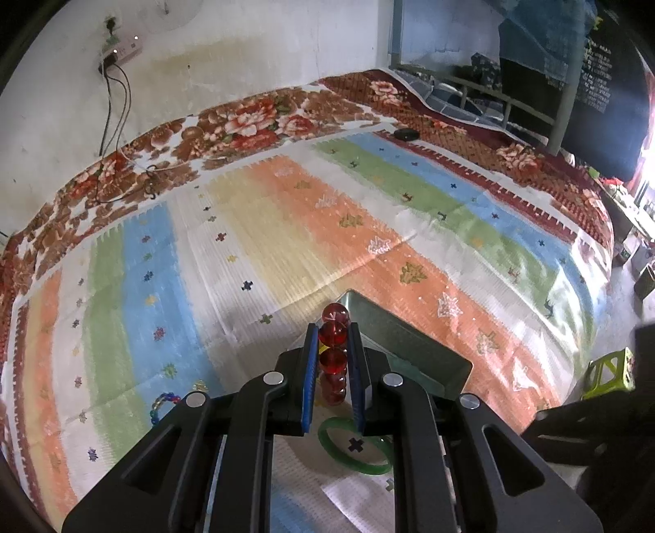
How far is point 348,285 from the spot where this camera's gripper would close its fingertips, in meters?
0.196

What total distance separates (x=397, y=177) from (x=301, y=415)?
20.72 inches

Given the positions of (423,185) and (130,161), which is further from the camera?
(130,161)

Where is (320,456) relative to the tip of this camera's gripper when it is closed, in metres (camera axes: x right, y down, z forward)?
(-0.011, 0.140, 0.059)

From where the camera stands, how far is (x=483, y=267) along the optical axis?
13.11 inches

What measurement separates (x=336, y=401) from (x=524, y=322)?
0.989 ft

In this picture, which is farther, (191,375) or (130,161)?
(130,161)

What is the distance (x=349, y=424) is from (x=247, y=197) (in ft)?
1.406

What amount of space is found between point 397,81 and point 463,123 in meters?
0.333

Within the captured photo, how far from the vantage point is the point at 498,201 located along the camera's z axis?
0.451m

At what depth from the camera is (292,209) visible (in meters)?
0.425

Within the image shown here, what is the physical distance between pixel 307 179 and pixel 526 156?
654 mm

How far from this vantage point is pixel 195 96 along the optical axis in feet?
2.149

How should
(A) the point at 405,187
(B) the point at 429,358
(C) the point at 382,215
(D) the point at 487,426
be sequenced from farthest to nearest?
(A) the point at 405,187 > (C) the point at 382,215 > (B) the point at 429,358 > (D) the point at 487,426

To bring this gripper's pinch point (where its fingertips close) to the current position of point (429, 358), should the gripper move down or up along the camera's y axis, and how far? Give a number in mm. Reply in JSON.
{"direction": "down", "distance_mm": 50}

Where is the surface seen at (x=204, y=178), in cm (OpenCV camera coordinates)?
(-30.7, -22.3, 52.1)

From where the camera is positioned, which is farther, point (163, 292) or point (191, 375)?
point (163, 292)

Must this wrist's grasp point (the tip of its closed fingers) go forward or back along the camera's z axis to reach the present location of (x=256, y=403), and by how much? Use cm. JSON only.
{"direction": "back", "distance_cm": 6.4}

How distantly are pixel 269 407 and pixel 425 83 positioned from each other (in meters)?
1.229

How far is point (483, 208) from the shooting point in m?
0.436

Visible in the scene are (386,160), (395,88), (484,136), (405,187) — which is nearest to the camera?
(405,187)

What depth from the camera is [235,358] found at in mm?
257

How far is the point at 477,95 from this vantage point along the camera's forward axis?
2.808 ft

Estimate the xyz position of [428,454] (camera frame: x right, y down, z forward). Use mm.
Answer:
(24, 45, 47)

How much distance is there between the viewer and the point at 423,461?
0.148ft

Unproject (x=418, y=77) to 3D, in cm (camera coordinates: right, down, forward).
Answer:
(39.6, -88.6, 85.2)

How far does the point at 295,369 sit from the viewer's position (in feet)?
0.288
